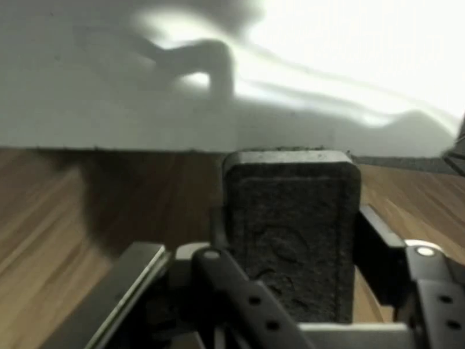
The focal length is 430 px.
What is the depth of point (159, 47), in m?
0.234
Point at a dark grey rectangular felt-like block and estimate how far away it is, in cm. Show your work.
Pixel: (291, 217)
Edge pixels: (212, 229), (354, 238)
Size in the image = √((354 - 212)² + (238 - 229)²) = 142 px
Real size ≈ 5.3 cm
Distance = focal length × real size / size in the image = 430 × 5.3 / 142 = 16.0 cm
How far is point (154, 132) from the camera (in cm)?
25.2
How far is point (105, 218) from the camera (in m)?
0.754
